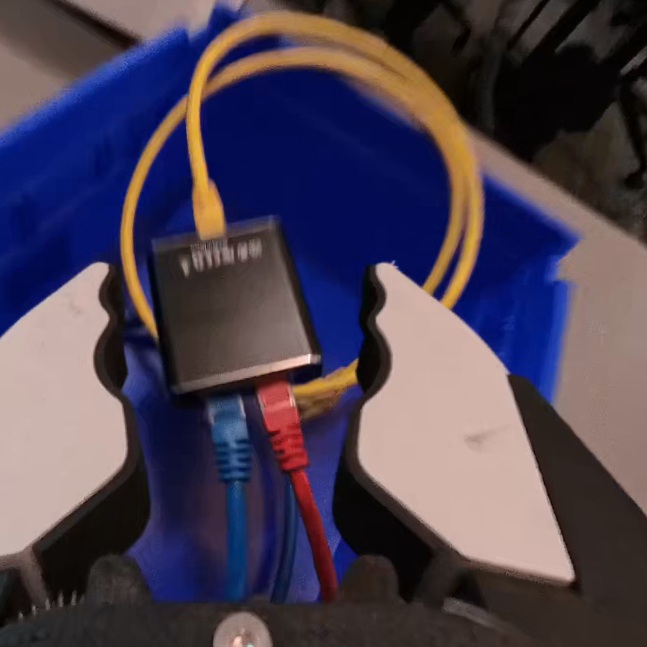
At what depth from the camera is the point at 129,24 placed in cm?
34.2

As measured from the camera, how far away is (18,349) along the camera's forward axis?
0.09 m

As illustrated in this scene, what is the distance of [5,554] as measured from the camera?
57 millimetres

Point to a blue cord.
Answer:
(234, 444)

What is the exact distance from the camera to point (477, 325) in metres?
0.28

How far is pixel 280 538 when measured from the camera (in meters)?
0.23

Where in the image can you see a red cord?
[289,435]

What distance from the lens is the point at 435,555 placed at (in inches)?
2.67

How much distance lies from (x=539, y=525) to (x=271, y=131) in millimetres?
247

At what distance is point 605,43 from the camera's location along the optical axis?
6.186ft

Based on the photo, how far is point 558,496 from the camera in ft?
0.25

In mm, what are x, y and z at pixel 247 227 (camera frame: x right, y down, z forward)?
(-24, -29, 143)

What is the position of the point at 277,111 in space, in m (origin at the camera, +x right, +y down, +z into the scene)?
(-0.028, -0.116, 0.263)

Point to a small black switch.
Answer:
(234, 306)

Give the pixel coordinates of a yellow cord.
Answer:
[419,103]
